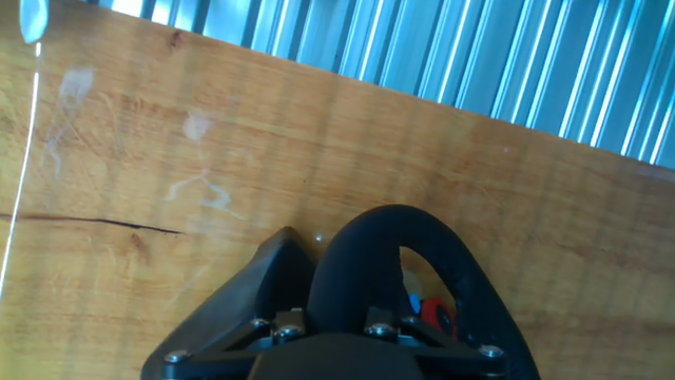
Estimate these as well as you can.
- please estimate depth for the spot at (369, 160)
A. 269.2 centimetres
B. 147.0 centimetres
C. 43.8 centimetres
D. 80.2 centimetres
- C
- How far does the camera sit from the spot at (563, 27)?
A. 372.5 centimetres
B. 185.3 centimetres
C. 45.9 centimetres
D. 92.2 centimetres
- C
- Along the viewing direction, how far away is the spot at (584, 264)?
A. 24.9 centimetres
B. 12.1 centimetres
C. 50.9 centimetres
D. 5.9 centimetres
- C
